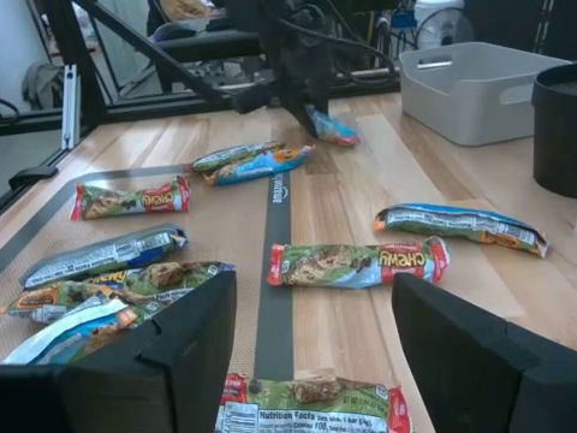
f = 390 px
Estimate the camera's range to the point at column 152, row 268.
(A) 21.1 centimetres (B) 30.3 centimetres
(B) 30.3 centimetres
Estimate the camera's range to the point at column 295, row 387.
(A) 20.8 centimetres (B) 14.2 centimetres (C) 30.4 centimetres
(A) 20.8 centimetres
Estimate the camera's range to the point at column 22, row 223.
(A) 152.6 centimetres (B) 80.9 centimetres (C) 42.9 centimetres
(C) 42.9 centimetres
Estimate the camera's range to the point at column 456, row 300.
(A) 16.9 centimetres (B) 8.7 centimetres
(B) 8.7 centimetres
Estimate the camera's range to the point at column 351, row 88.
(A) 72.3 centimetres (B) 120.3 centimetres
(A) 72.3 centimetres
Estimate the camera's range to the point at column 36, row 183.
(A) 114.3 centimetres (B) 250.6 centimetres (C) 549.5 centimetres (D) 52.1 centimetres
(D) 52.1 centimetres
